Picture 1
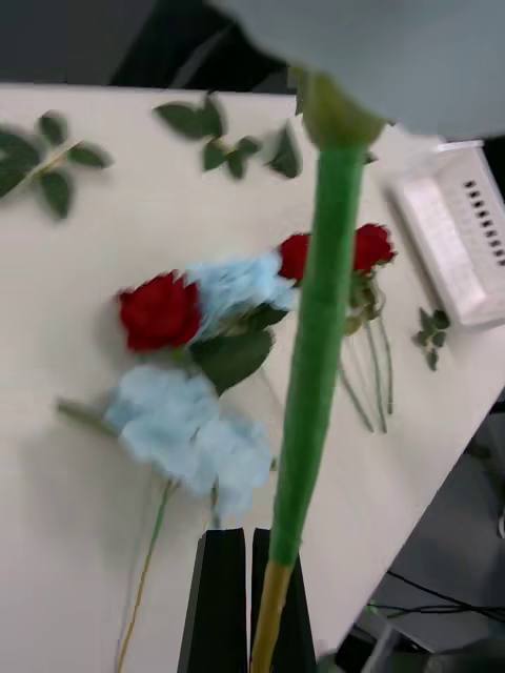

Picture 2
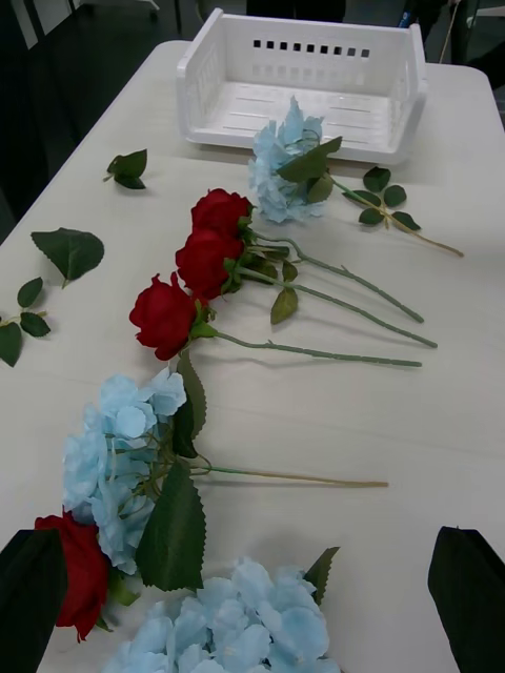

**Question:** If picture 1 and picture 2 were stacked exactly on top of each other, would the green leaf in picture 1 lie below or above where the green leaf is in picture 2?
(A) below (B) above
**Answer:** B

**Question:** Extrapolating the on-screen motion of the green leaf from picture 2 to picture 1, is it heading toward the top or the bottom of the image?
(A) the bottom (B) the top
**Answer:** B

